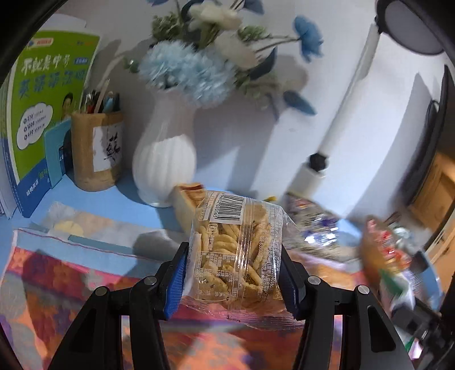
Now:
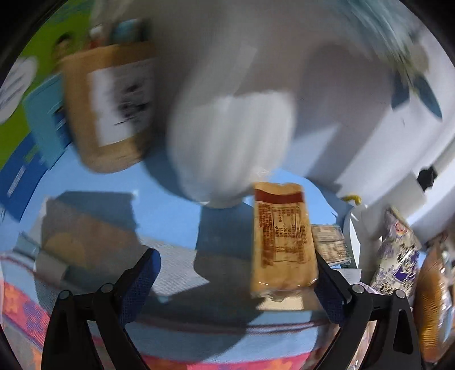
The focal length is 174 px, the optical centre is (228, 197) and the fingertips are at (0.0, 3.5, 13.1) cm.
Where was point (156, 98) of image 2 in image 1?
[123, 145]
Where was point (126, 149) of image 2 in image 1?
[108, 175]
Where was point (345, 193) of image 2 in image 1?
[263, 196]
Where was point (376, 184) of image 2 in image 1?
[284, 183]
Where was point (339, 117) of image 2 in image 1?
[238, 141]
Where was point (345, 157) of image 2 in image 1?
[252, 168]
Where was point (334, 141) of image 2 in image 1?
[238, 158]
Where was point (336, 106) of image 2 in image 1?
[234, 134]
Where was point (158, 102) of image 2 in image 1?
[124, 148]
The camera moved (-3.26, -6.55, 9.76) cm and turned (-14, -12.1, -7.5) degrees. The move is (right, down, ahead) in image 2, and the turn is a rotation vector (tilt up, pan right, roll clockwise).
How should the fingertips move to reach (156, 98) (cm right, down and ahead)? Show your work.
Match in image 1: (123, 145)
Lens distortion: too large to triangulate
Estimated depth ≈ 15.1 cm
Right of the camera ≈ -7.5 cm
Down from the camera ≈ -10.4 cm
Offset = (right, down, depth) − fingertips = (-7.5, -10.4, 15.1) − (0.0, 3.5, 13.1) = (-7.5, -13.9, 2.0) cm
Between the fingers? no
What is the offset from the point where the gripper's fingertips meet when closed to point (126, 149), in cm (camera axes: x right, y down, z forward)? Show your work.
Match in image 1: (108, 175)
Lens distortion: too large to triangulate
Estimated depth ≈ 14.0 cm
Right of the camera ≈ -9.6 cm
Down from the camera ≈ -4.5 cm
Offset = (right, down, depth) − fingertips = (-9.6, -4.5, 14.0) − (0.0, 3.5, 13.1) = (-9.6, -8.0, 0.9) cm
Between the fingers? no
